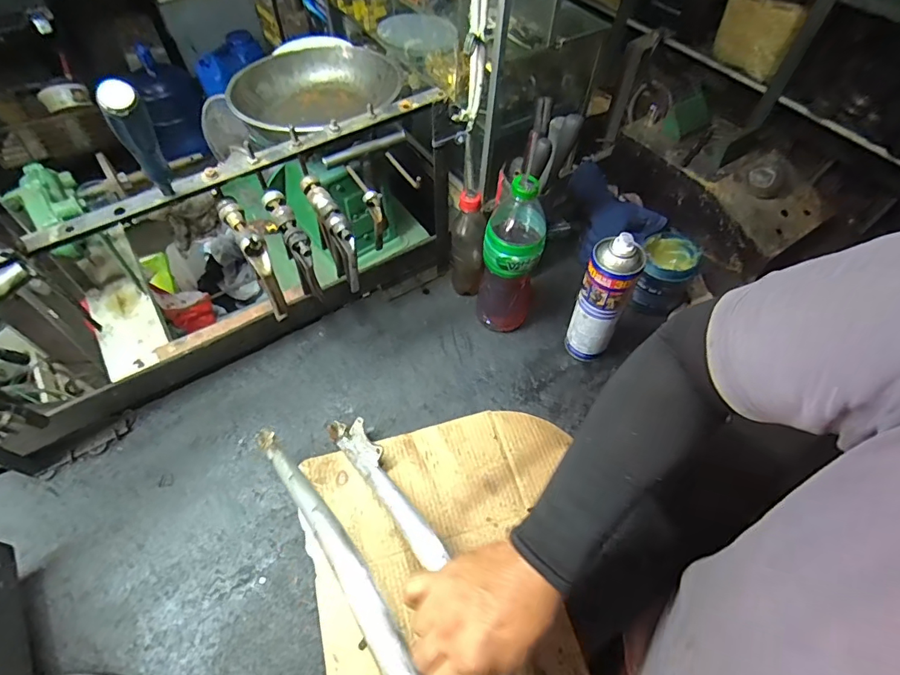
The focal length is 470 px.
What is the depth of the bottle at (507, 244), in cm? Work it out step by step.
Edges: (530, 175), (490, 330)
Physical size across the view ≈ 22.2 cm
Size in pixels = √((530 - 490)² + (330 - 175)²) = 160 px
Distance = focal length × physical size / size in pixels = 470 × 22.2 / 160 = 65.2 cm
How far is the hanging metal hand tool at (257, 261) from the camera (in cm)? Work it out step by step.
Edges: (221, 197), (287, 314)
Physical size across the view ≈ 14.9 cm
Size in pixels = √((287 - 221)² + (314 - 197)²) = 134 px
Distance = focal length × physical size / size in pixels = 470 × 14.9 / 134 = 52.3 cm
